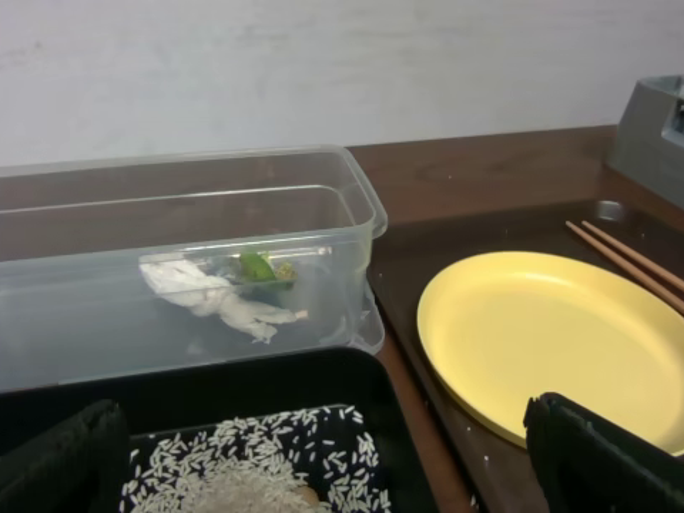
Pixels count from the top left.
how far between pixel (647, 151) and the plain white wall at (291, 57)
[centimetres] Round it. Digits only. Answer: 42
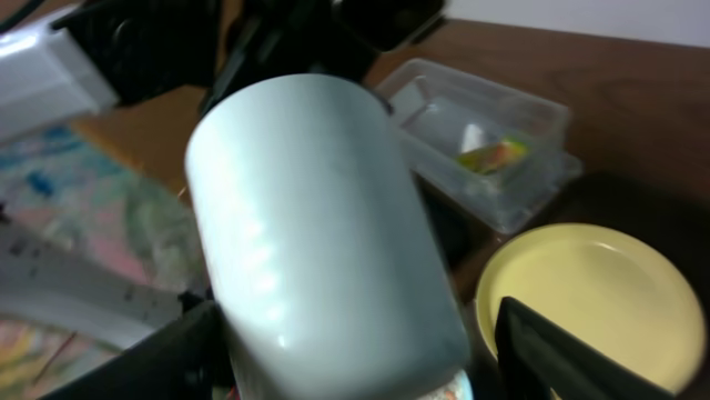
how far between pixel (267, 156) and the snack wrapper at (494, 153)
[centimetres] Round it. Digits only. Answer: 48
